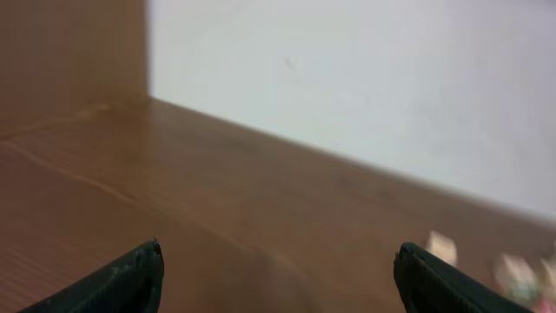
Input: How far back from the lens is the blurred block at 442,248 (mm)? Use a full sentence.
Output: Along the camera's viewing axis, the blurred block at 442,248 is 359 mm out.
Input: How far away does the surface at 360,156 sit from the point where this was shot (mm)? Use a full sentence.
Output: In camera coordinates, the surface at 360,156 has a depth of 613 mm.
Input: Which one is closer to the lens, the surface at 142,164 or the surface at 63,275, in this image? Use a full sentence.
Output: When the surface at 142,164 and the surface at 63,275 are compared by distance to the camera, the closer is the surface at 63,275.
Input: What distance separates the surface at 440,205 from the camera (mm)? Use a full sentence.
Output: The camera sees the surface at 440,205 at a depth of 516 mm.
